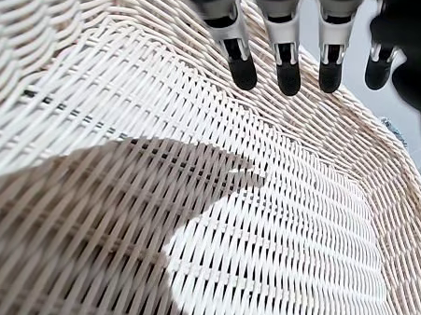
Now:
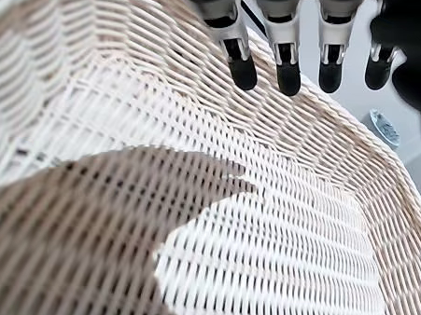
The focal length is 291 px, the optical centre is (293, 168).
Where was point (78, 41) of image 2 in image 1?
[92, 0]
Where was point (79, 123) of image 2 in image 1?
[87, 76]
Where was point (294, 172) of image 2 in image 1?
[298, 154]
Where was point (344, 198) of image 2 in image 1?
[348, 186]
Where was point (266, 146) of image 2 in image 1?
[271, 126]
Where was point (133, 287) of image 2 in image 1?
[128, 232]
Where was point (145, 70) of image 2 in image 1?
[154, 38]
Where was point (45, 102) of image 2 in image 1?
[56, 51]
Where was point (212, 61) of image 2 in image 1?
hidden
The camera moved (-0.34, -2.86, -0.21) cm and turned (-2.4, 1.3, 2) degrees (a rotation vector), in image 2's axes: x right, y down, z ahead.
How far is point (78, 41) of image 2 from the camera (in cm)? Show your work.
Match in image 1: (92, 0)
Lens distortion: small
Without the rotation = (92, 0) rotated by (2.4, -1.3, -2) degrees = (71, -12)
Parallax in y = -12 - 41 = -53 px
Pixels from centre = -12 - 168 = -180 px
Depth = (focal length * move down - pixels from centre * move ahead) / parallax = (291 * (-2.86) - (-180) * (-0.21)) / (-53) = (-832.26 - 37.8) / (-53) = -870.06 / (-53) = 16.4 cm
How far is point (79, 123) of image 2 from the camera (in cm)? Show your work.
Match in image 1: (87, 76)
Lens distortion: small
Without the rotation = (87, 76) rotated by (2.4, -1.3, -2) degrees = (71, 68)
Parallax in y = 68 - 123 = -55 px
Pixels from centre = 68 - 168 = -100 px
Depth = (focal length * move down - pixels from centre * move ahead) / parallax = (291 * (-2.86) - (-100) * (-0.21)) / (-55) = (-832.26 - 21) / (-55) = -853.26 / (-55) = 15.5 cm
